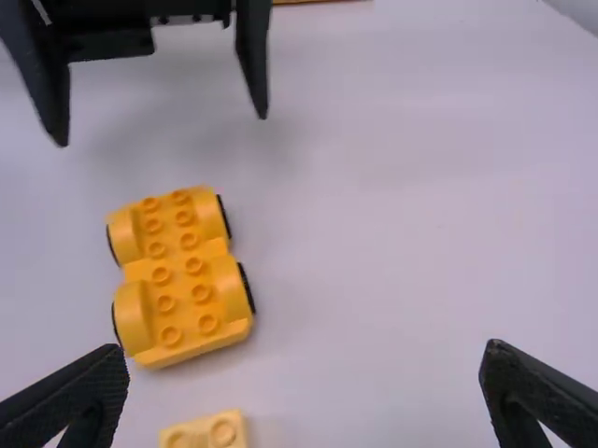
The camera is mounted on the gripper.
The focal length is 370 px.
What lateral offset do the fingertips have to make up to be aligned with the block at pixel <205, 431> in cm? Round it. -> 4 to the left
